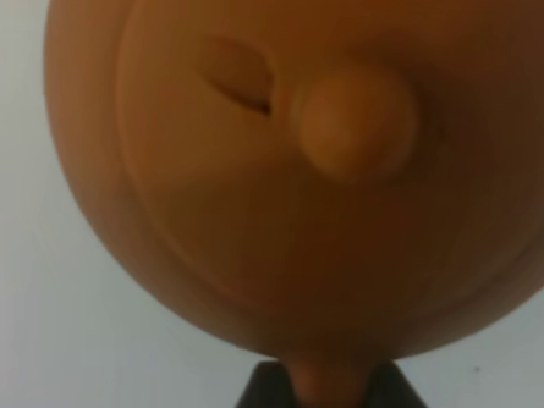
Compared with point (529, 395), is point (143, 20) farther from the camera?
no
Compute the depth of point (269, 142) in camera coordinates.
about 92 mm
So is point (383, 389) further from the camera than 80 mm, would you say?
yes
What's the camera depth reading for point (526, 381)?
about 263 mm
